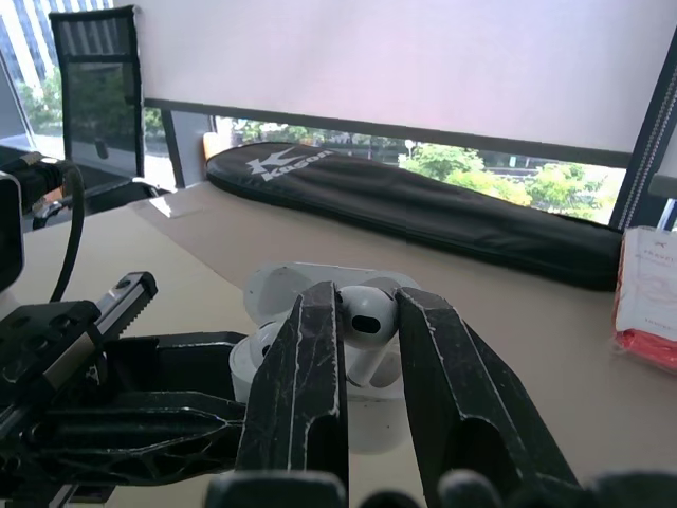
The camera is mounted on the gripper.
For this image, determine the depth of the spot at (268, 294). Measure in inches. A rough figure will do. 6
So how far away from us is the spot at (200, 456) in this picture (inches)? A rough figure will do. 4
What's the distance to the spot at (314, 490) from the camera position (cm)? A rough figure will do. 5
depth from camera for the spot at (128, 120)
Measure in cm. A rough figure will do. 127
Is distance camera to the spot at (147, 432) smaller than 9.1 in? yes
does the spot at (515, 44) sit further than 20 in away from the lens yes
